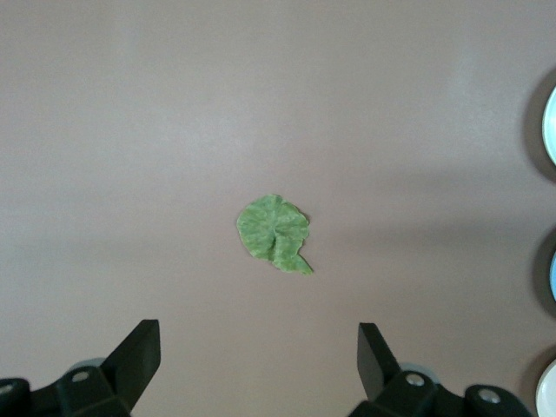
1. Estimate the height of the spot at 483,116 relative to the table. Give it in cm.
Around 0.0 centimetres
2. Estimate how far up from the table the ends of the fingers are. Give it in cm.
Around 38.8 centimetres
